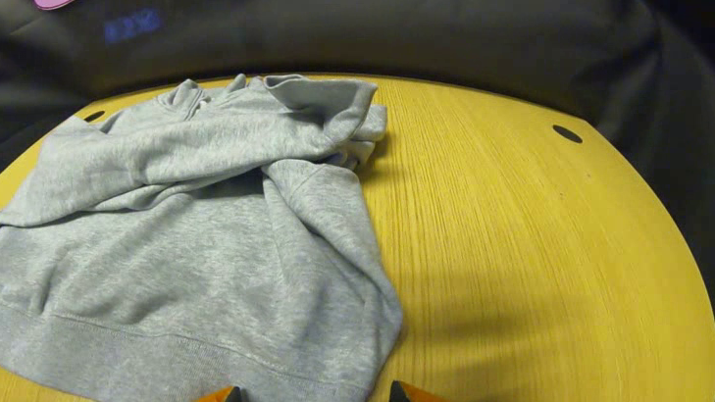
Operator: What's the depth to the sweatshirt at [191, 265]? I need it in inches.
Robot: The sweatshirt at [191, 265] appears at a camera distance of 6.9 inches.
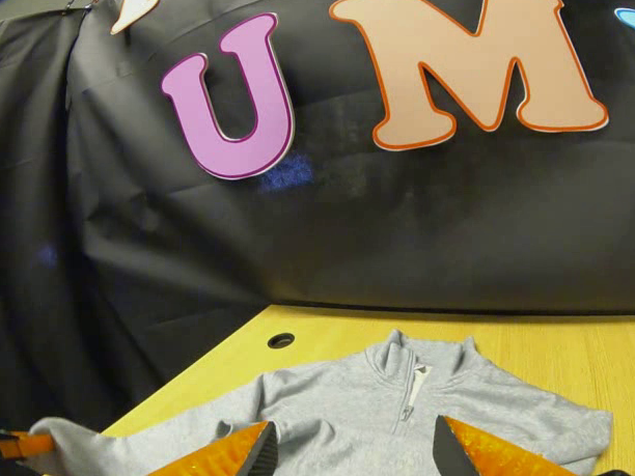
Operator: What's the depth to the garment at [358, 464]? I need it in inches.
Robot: The garment at [358, 464] appears at a camera distance of 10.4 inches.
